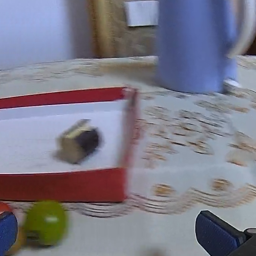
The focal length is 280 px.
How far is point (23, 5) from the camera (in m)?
0.900
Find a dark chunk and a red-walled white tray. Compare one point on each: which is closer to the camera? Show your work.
Dark chunk: at (80, 141), depth ≈ 27.1 cm
Red-walled white tray: at (21, 186), depth ≈ 22.9 cm
Compare the depths: 22.9 < 27.1
Answer: red-walled white tray
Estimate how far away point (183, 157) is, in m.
0.276
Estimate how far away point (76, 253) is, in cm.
18.8
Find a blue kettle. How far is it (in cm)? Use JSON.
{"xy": [200, 22], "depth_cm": 37.5}
